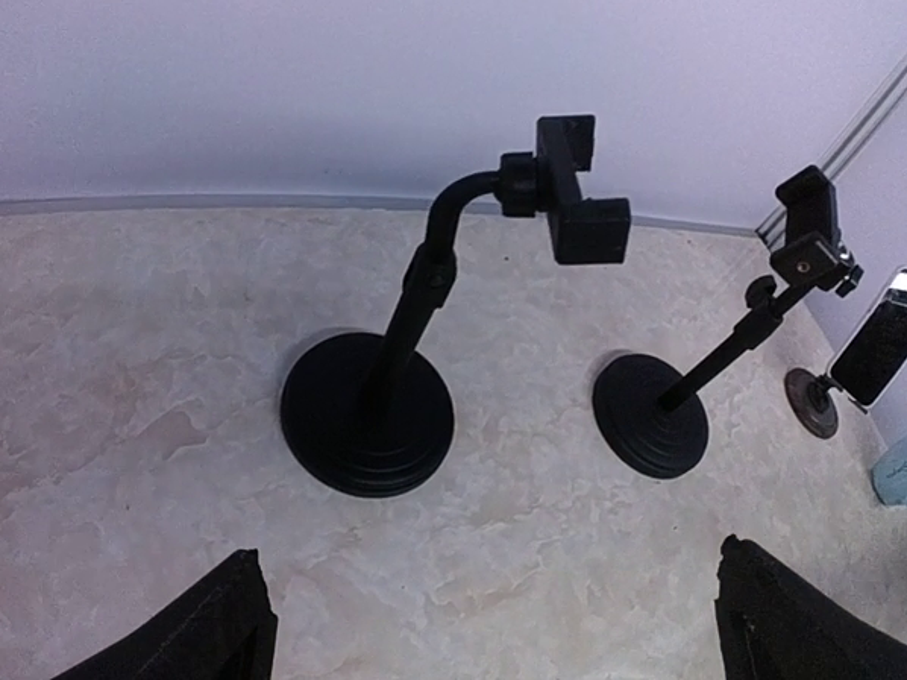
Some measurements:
required lateral move for the stand at pixel (648, 410):
Right
the stand at pixel (648, 410) forward offset from the fingertips along the tool axis:
270 mm
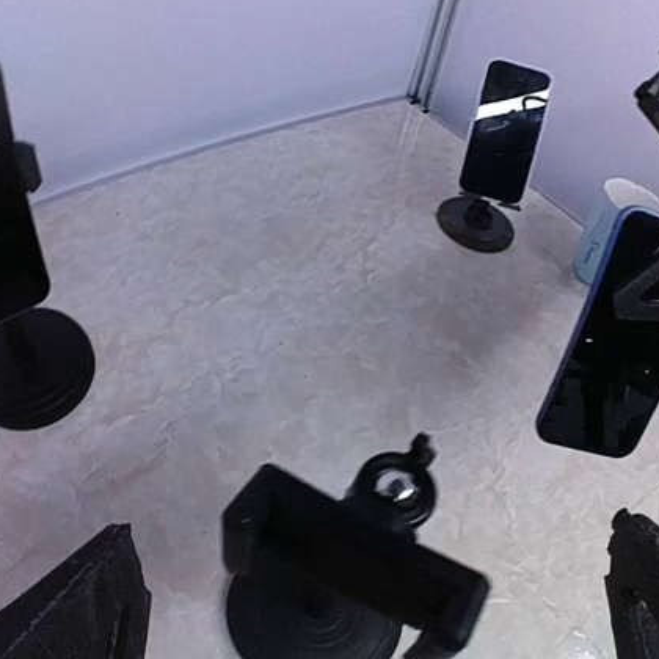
required lateral move for the phone at pixel (620, 361):
Right
the phone at pixel (620, 361) forward offset from the fingertips along the tool axis:
181 mm
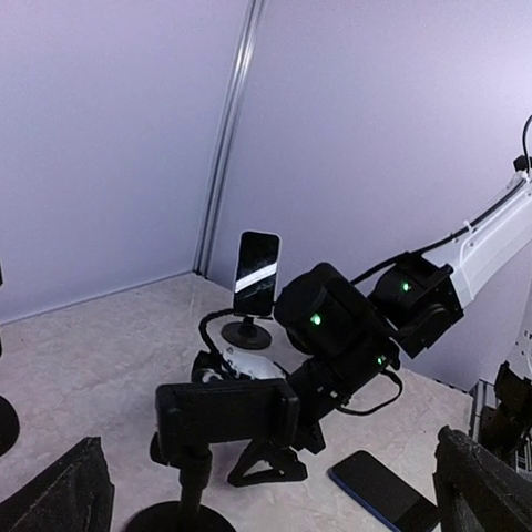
required lateral move for the phone at pixel (366, 479):
Right
the phone at pixel (366, 479) forward offset from the fingertips along the tool axis:
200 mm
